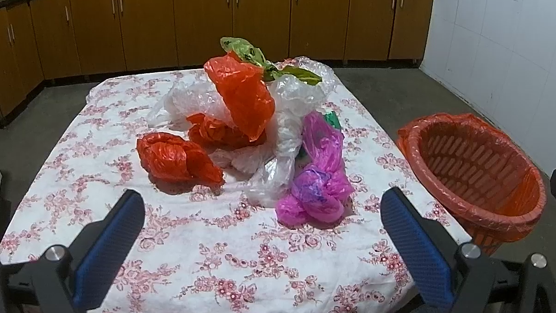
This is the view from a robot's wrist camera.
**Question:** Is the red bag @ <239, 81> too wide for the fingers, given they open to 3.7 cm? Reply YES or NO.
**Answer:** YES.

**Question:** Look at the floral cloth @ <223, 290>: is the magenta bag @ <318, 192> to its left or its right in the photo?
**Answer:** Right.

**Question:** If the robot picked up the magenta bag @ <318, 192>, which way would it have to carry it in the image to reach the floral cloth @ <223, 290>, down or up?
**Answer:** Down.

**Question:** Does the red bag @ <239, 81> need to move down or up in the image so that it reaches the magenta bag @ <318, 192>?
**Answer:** Down.

